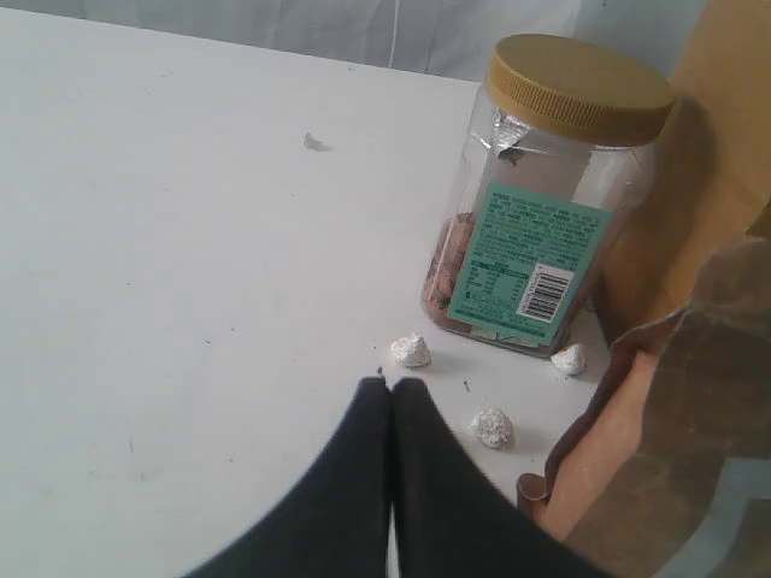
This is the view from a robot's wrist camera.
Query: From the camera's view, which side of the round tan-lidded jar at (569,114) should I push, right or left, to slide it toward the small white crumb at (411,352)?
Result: right
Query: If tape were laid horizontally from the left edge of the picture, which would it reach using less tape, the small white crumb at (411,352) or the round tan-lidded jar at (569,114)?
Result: the small white crumb
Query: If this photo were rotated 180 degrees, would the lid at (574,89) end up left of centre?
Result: yes
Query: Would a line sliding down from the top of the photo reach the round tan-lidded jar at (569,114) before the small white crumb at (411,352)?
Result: yes
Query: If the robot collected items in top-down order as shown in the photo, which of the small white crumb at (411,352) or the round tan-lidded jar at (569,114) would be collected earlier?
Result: the round tan-lidded jar
